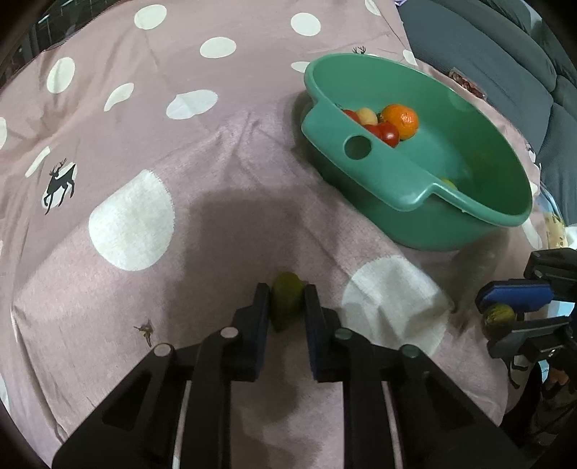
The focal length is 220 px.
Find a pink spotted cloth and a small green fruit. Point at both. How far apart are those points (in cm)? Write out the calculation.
Pink spotted cloth: pixel (151, 119), depth ≈ 20.0 cm
Small green fruit: pixel (286, 303), depth ≈ 11.0 cm
Gap in the image plane ≈ 23.9 cm
Depth gap = 20.0 − 11.0 = 9.0 cm
Distance = √(gap in the image plane² + depth gap²) = √(23.9² + 9.0²) = 25.5 cm
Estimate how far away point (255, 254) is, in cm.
13.0
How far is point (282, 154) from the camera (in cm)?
13.9
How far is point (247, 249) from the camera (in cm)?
13.1
